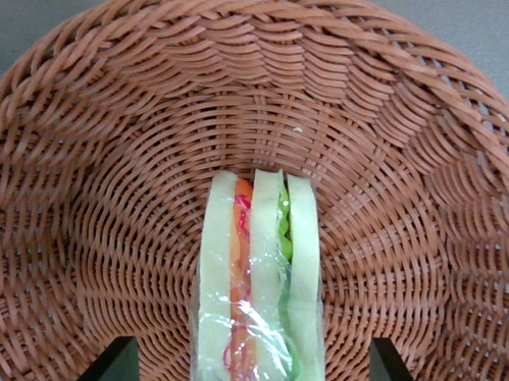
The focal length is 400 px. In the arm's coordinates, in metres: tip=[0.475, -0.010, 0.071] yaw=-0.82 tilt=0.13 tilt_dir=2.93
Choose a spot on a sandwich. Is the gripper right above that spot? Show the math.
Sandwich: at (254, 314)
Where the gripper would land: (256, 343)
Gap right in the image ≈ -0.001 m
Gap up in the image ≈ 0.016 m
Image right, in the arm's axes = (cos(yaw), sin(yaw)) = (cos(-0.82), sin(-0.82)) = (0.682, -0.731)
Image up, in the arm's axes = (-sin(yaw), cos(yaw)) = (0.731, 0.682)
Move = gap right × image right + gap up × image up = -0.001 × (0.682, -0.731) + 0.016 × (0.731, 0.682) = (0.011, 0.012) m
New position = tip + move = (0.475, -0.010) + (0.011, 0.012) = (0.486, 0.002) m
Length of the move = √(0.011² + 0.012²) = 0.016 m
Lined up (within 0.02 m)? 0.016 < 0.02, so yes
